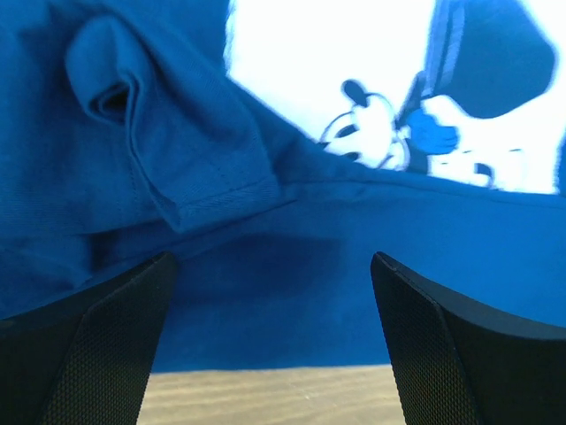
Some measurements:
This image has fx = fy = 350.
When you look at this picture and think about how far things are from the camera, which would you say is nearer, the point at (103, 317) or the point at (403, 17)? the point at (103, 317)
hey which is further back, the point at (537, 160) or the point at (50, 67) the point at (537, 160)
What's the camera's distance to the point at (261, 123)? approx. 5.7in
